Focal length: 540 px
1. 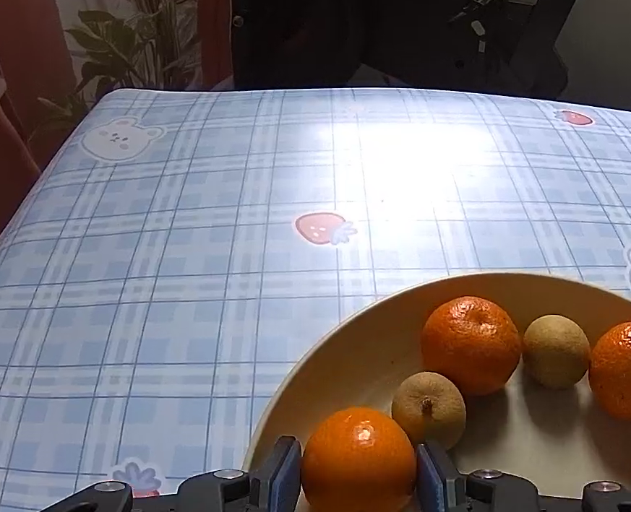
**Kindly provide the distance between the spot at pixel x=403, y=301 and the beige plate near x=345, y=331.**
0.026 metres

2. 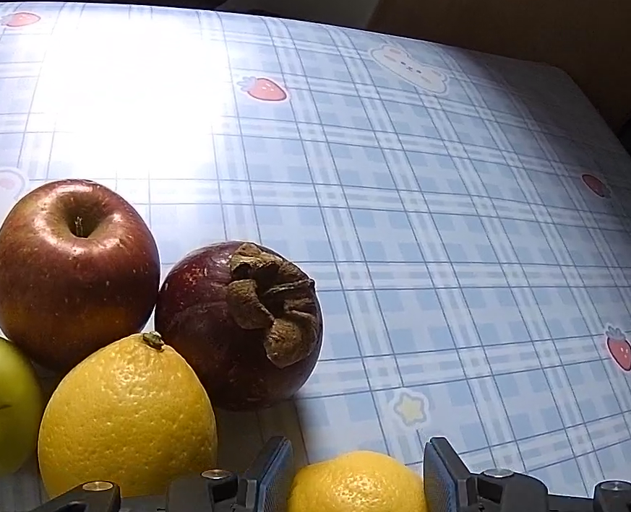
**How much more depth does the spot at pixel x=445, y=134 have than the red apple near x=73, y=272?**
0.202 metres

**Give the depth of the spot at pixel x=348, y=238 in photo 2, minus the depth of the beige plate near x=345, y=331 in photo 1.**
0.081 metres

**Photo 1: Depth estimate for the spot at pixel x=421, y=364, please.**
0.195 metres

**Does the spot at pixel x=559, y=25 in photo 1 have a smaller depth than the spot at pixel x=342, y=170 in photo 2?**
Nope

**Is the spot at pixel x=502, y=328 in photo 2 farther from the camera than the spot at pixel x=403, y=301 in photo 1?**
Yep

